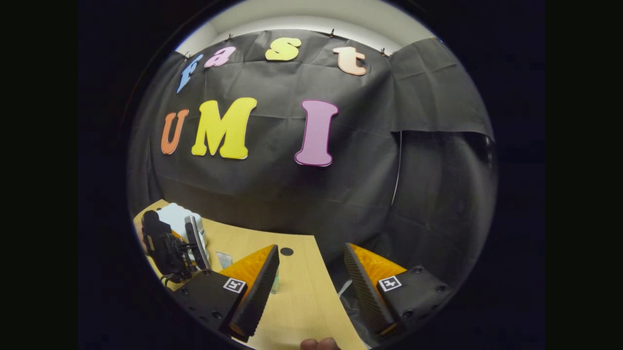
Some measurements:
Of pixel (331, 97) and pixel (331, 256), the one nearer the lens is pixel (331, 97).
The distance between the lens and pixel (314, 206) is 0.75m.
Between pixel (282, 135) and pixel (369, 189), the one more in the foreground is pixel (282, 135).
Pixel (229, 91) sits 0.58m from the camera.
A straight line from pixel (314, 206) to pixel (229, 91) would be 0.79m long.
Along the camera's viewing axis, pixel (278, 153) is 0.66m out.
